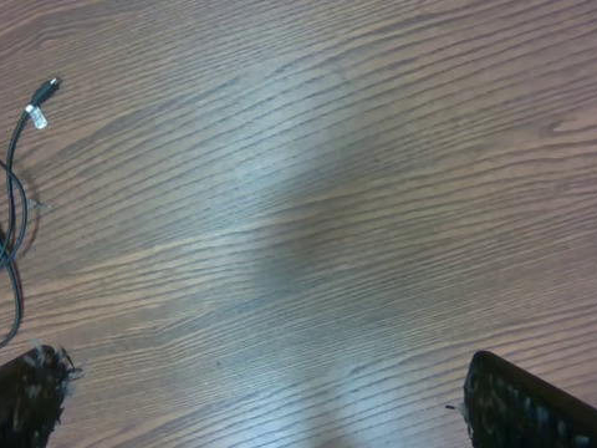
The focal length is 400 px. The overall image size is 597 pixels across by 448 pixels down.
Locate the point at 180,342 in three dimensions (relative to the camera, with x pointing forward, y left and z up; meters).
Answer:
(0.379, 0.112, -0.113)

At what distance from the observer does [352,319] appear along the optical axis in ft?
1.245

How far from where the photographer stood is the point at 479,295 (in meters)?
0.379

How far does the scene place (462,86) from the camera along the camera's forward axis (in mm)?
351

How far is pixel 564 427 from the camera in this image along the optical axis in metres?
0.068

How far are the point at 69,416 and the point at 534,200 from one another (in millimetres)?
486

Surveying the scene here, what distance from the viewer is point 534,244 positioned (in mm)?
373

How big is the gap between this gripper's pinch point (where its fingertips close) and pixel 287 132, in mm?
282

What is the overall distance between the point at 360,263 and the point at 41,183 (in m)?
0.301

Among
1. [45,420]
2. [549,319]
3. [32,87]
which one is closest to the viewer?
[45,420]

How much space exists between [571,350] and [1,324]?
0.542 meters

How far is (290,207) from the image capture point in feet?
1.189

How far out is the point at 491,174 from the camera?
363 mm

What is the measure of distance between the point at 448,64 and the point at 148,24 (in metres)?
0.258

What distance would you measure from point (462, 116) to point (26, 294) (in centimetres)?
43.1

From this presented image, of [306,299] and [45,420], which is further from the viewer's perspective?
[306,299]

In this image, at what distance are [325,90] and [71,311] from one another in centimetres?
31.3

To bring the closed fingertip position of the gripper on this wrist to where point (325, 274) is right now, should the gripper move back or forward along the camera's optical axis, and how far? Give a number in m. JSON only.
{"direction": "forward", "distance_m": 0.278}

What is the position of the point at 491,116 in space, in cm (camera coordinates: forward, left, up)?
(35.6, -16.5, 9.2)

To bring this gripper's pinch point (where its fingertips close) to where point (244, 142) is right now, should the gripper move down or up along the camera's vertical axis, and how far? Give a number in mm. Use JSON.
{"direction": "up", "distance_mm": 106}

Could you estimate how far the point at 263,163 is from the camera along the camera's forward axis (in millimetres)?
356

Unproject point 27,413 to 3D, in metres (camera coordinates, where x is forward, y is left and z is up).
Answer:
(0.073, 0.052, -0.036)

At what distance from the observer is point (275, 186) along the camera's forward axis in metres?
0.359

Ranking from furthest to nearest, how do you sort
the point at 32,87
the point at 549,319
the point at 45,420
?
the point at 549,319, the point at 32,87, the point at 45,420

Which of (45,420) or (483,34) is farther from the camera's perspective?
(483,34)

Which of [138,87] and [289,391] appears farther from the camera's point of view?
[289,391]

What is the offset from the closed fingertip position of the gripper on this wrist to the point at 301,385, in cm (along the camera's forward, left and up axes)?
(29.3, -0.9, -12.0)
